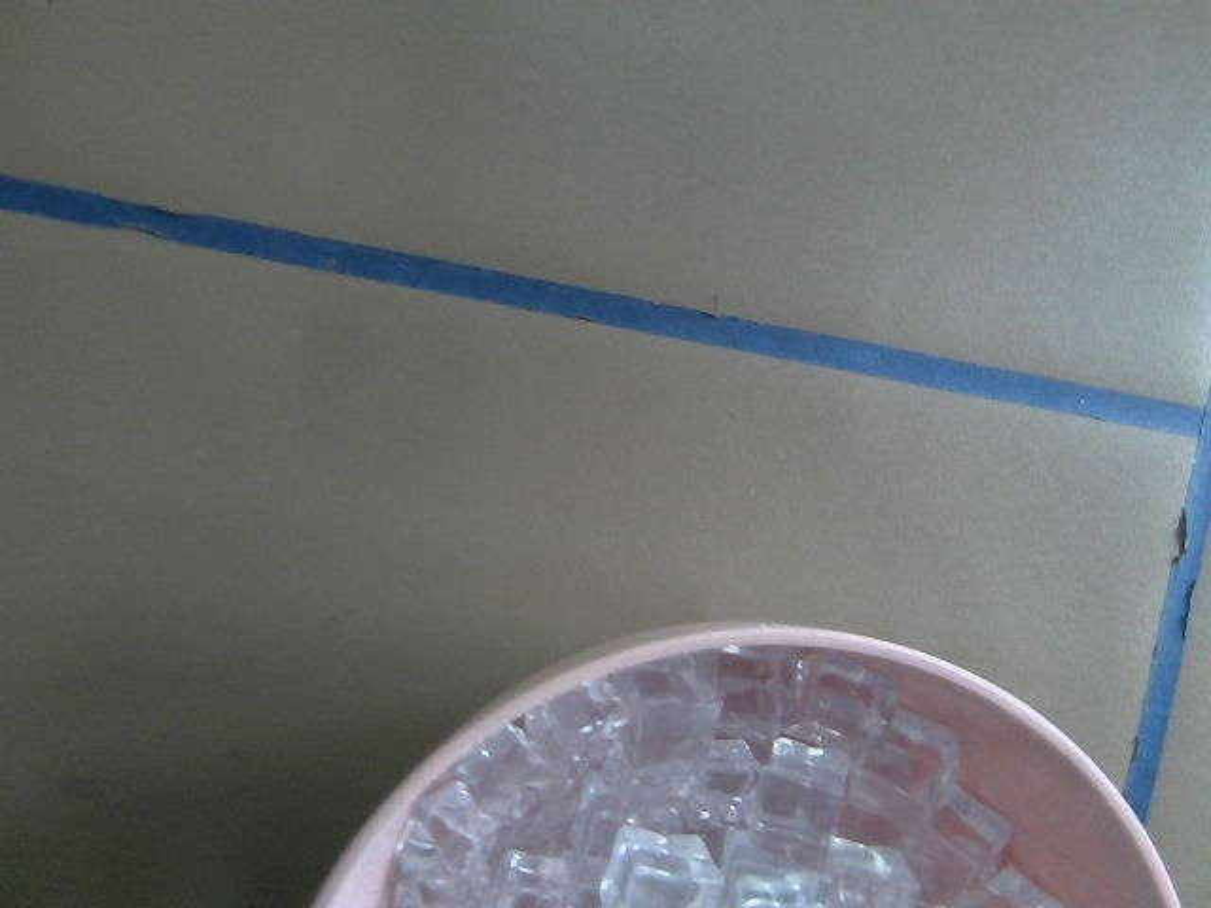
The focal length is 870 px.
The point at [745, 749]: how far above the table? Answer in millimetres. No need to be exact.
51 mm
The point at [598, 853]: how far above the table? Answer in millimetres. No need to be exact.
52 mm
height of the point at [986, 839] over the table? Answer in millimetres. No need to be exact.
52 mm
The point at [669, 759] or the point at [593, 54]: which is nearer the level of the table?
The point at [593, 54]
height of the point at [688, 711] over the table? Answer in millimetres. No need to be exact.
52 mm
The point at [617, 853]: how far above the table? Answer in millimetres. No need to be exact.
56 mm
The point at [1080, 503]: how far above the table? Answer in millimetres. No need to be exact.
0 mm
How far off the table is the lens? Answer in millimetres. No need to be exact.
274 mm
